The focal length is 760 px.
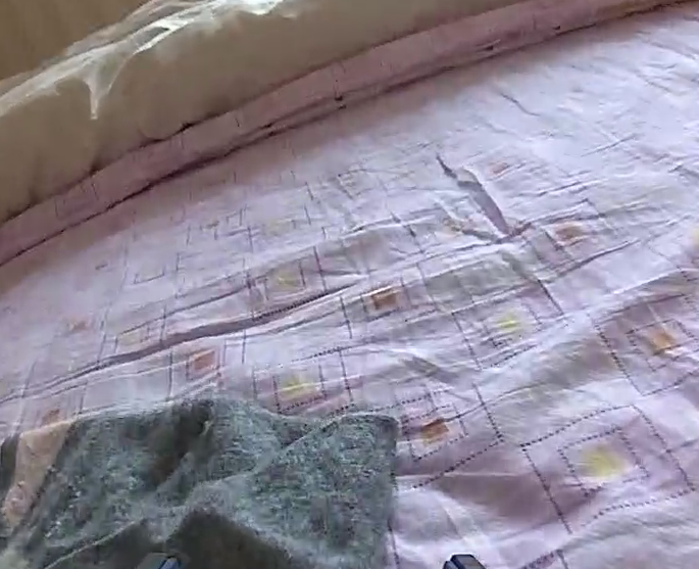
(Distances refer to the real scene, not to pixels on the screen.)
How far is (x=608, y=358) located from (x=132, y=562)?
154mm

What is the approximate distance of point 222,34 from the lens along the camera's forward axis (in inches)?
22.80

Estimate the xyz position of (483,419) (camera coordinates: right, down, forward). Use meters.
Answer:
(0.040, 0.040, 0.223)

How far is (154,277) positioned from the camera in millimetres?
415

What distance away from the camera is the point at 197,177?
0.558m

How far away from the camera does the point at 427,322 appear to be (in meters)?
0.279

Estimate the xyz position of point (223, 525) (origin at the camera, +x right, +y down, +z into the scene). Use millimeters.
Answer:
(-32, 62, 188)

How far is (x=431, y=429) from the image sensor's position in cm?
22.7

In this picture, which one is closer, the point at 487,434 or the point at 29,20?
the point at 487,434

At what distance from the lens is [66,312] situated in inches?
16.50

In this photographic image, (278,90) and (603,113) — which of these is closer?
(603,113)

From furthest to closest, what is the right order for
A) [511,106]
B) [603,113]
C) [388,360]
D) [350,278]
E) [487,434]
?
[511,106]
[603,113]
[350,278]
[388,360]
[487,434]

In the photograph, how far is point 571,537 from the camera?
173 millimetres

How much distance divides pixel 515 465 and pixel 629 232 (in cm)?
12.2

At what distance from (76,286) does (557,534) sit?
0.358 m

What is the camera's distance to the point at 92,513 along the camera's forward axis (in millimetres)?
235

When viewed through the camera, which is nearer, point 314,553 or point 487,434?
point 314,553

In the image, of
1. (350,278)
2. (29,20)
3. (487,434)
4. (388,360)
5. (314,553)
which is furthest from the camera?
(29,20)

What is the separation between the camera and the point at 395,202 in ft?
1.246

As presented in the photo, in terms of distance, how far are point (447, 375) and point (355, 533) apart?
0.241 feet

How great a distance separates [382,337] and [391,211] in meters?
0.105

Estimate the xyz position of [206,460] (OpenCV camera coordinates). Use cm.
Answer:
(-4.6, 5.6, 23.5)
